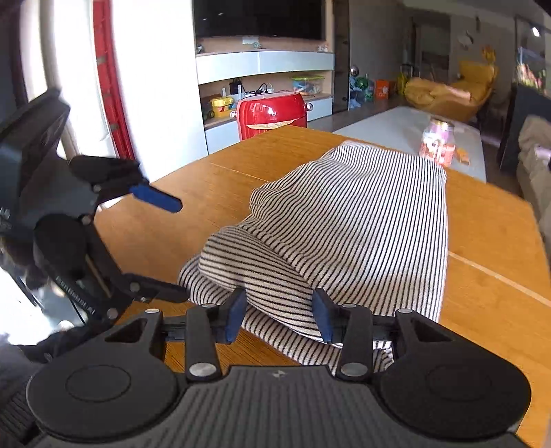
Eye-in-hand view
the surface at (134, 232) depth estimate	28.6 cm
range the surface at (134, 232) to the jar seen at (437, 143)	82.6 cm
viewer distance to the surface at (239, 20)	148.1 cm
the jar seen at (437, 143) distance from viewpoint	66.2 cm
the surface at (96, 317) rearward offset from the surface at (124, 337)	5.4 cm
